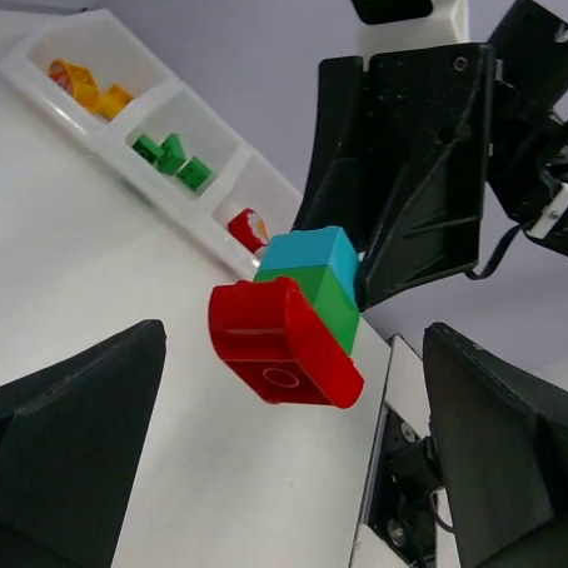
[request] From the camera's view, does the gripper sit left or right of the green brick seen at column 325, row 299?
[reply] left
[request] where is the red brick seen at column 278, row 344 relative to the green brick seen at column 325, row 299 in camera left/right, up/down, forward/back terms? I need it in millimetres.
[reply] 15 to the left; 12 down; 19 back
